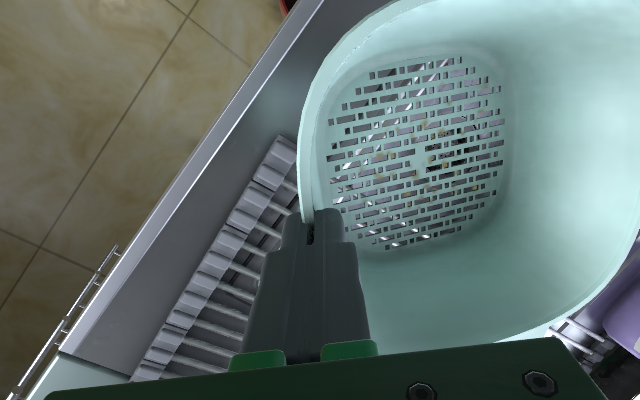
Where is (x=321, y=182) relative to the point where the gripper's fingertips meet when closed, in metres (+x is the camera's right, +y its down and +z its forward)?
(0.002, -0.027, 0.054)

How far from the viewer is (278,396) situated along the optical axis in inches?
2.32

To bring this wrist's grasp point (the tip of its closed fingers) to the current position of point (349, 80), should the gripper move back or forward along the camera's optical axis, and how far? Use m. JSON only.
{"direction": "forward", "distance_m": 0.039}

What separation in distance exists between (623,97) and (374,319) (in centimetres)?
16.3

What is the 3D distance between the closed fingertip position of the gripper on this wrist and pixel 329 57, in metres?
0.073

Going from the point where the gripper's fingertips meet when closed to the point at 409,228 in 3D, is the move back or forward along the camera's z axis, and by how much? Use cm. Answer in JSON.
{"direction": "forward", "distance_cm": 8.1}

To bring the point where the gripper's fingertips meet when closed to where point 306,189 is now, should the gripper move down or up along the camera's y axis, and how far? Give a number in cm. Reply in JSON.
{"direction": "up", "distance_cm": 2.1}

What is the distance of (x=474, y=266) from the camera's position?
0.227 metres

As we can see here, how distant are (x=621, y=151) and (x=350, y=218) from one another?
143 mm

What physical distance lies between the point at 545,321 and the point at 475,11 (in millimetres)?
161

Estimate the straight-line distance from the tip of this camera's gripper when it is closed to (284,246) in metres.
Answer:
0.032

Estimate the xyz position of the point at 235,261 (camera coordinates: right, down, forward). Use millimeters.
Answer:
(-77, 56, 323)

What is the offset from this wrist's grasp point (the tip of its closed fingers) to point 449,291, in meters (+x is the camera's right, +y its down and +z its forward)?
(0.079, 0.039, 0.062)

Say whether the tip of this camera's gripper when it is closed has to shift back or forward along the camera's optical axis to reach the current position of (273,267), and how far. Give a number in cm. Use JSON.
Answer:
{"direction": "back", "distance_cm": 4.1}

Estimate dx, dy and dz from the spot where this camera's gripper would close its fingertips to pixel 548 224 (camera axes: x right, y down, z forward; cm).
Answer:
(14.1, -0.2, 6.4)

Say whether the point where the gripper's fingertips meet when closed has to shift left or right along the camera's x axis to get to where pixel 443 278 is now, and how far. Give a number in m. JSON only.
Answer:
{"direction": "right", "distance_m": 0.079}

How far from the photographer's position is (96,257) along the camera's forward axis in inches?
43.51

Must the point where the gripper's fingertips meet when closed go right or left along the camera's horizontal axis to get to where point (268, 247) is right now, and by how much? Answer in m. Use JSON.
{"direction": "left", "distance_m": 0.046}

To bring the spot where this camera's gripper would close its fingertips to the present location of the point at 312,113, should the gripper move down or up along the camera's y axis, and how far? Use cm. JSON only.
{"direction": "up", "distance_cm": 4.7}

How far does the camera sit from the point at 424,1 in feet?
0.388
